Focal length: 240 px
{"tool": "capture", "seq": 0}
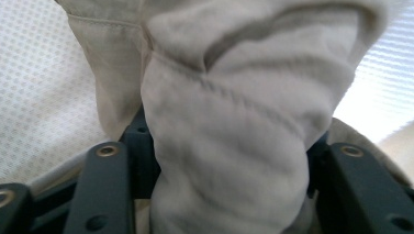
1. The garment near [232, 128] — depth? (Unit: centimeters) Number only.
6.2
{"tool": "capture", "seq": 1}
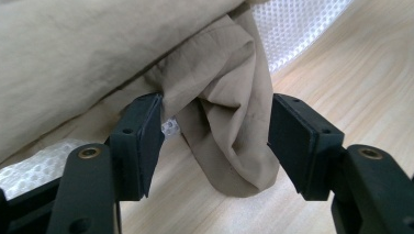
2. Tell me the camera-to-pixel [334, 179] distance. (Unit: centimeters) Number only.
7.2
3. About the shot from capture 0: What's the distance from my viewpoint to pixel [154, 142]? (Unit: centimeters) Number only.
7.4
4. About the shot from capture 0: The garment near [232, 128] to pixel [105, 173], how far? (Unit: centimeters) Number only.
3.5
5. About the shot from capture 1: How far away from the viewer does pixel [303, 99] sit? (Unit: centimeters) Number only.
16.7
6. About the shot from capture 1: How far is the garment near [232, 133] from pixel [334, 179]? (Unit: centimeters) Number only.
4.9
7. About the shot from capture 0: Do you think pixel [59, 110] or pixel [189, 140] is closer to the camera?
pixel [189, 140]
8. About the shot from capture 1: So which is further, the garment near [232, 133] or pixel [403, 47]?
pixel [403, 47]
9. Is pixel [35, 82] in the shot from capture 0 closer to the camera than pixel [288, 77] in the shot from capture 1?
Yes.
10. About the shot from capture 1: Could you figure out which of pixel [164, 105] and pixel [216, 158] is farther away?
pixel [216, 158]
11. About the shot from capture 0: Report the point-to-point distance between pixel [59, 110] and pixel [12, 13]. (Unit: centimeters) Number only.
6.1
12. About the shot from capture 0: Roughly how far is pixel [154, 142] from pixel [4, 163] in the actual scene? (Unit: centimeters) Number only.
9.3
